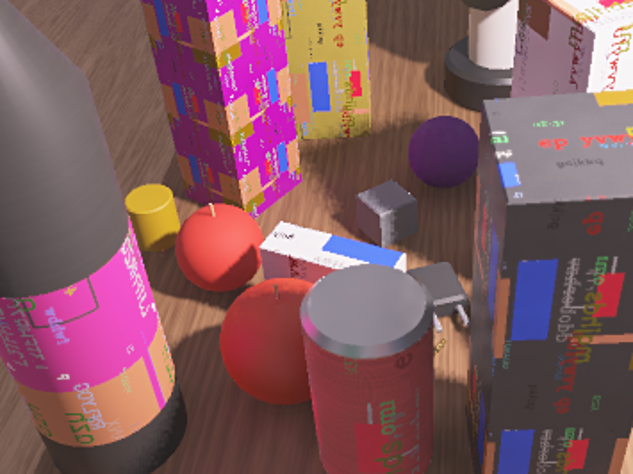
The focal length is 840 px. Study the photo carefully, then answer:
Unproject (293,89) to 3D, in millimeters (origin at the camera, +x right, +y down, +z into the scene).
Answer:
(-20, -125, 723)

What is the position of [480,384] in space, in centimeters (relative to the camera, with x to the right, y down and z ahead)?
(8.2, 7.4, 42.0)

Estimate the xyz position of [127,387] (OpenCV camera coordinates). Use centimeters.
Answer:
(-10.2, 8.1, 44.5)

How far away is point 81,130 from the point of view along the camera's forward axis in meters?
0.365

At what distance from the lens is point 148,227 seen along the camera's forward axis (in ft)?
2.079

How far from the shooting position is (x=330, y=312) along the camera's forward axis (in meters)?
0.408

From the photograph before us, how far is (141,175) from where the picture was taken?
7.974ft

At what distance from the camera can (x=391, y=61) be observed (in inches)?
33.52

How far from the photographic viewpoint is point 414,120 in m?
0.764

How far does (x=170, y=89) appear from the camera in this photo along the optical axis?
63.2cm

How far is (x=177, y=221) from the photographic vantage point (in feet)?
2.137

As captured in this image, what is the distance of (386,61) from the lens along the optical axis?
85.2 cm
